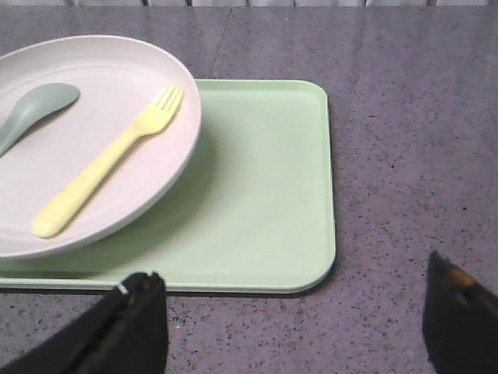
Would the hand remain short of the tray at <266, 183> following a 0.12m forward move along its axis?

Yep.

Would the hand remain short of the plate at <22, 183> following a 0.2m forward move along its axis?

Yep.

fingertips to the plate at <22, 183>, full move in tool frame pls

8.7in to the left, then 3.1in down, then 10.7in forward.

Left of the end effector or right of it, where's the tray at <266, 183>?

Left.

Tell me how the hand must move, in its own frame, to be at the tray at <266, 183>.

0.7in to the left, then 3.2in down, then 10.9in forward.

